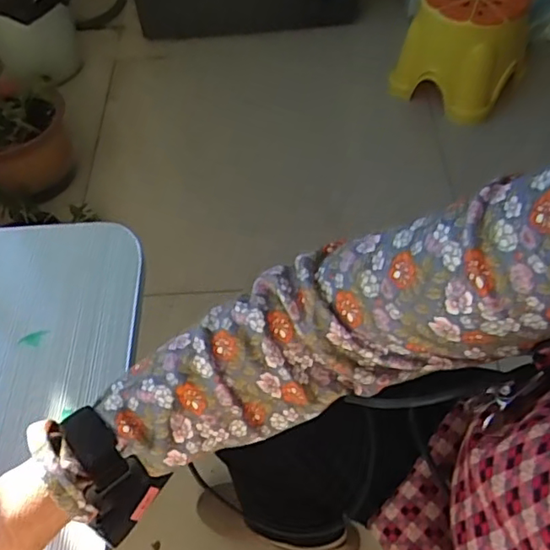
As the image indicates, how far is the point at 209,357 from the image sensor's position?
1.114 feet

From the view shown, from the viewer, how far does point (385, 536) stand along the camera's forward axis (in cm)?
45.2

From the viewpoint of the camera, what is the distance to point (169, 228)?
76.80 inches

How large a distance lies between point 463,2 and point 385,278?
4.280 feet

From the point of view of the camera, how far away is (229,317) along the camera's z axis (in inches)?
13.81

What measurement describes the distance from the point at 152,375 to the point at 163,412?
2.4cm

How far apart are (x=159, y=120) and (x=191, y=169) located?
198mm

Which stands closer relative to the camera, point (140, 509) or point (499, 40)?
point (140, 509)

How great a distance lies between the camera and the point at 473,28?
4.393 feet

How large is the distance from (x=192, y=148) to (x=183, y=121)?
0.323 feet

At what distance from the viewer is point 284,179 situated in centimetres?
207.0

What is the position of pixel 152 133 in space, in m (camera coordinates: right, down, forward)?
(-0.370, -0.422, 1.804)

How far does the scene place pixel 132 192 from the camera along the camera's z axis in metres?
1.862

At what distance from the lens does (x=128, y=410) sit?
0.338 meters

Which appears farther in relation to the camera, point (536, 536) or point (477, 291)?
point (477, 291)

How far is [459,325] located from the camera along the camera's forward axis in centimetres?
29.6

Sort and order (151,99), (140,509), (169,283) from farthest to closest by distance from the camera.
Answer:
(169,283) > (151,99) > (140,509)

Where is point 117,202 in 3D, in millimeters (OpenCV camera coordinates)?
(-495, -224, 1866)

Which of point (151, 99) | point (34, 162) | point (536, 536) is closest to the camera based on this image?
point (536, 536)

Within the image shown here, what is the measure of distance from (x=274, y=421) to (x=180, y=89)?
61.25 inches

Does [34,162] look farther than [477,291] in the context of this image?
Yes

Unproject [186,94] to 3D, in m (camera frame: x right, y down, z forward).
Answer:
(-0.262, -0.525, 1.772)

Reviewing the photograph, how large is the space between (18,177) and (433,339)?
3.864 feet
